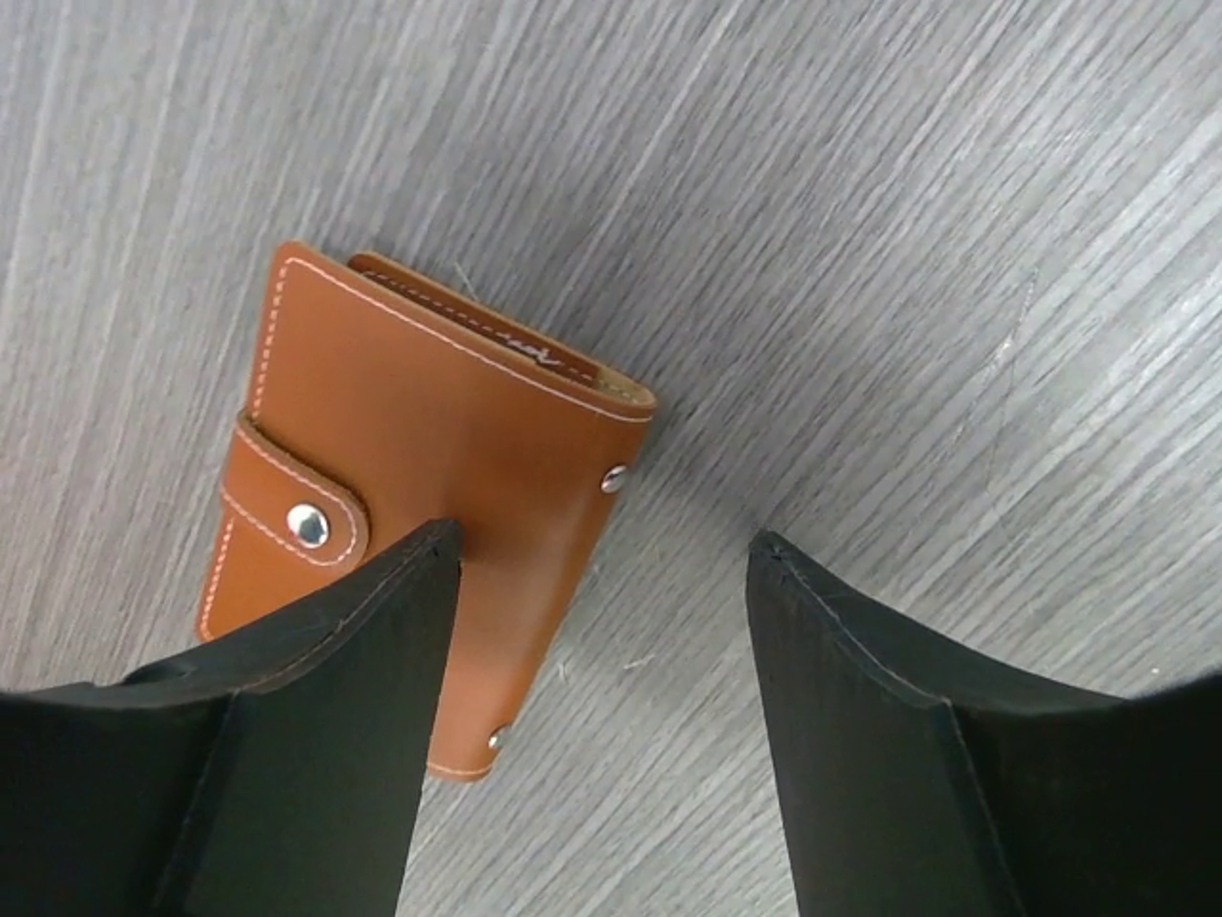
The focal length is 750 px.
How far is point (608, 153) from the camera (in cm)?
14.0
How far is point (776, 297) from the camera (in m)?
0.138
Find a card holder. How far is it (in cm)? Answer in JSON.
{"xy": [405, 405], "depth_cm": 14.6}
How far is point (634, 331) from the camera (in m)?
0.148
